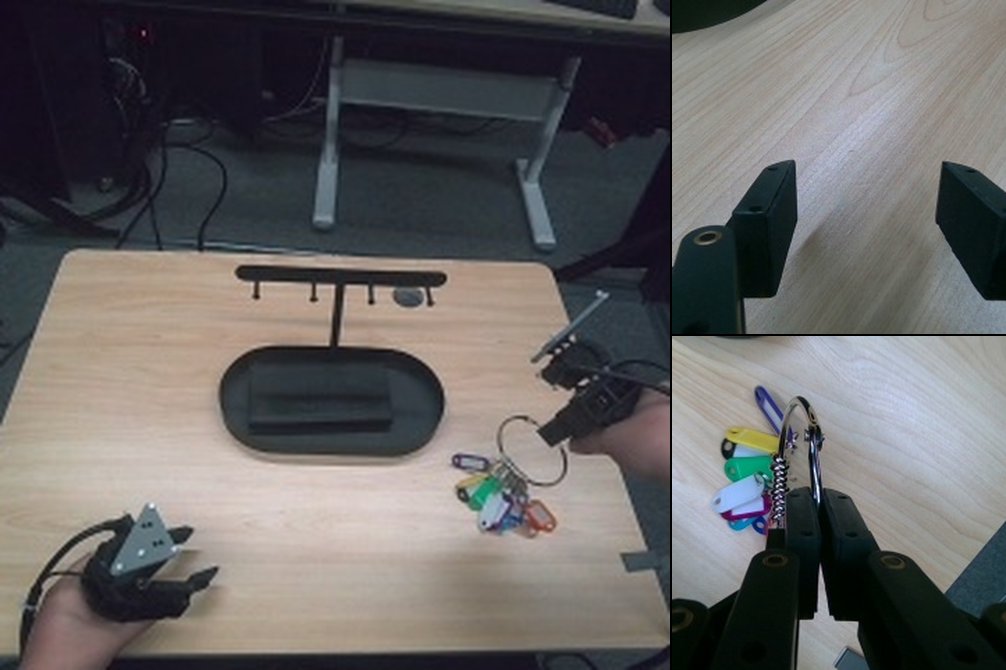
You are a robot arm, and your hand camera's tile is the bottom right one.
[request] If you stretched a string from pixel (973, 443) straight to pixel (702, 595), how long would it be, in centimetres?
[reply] Approx. 25.3 centimetres.
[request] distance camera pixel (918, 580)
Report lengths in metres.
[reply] Approx. 0.071 metres.
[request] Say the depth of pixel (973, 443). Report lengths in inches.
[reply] Approx. 10.2 inches.
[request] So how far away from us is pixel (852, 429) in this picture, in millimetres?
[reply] Approx. 240 millimetres.
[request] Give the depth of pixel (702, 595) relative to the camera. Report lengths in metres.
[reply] Approx. 0.236 metres.
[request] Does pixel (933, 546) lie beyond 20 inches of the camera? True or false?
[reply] False.
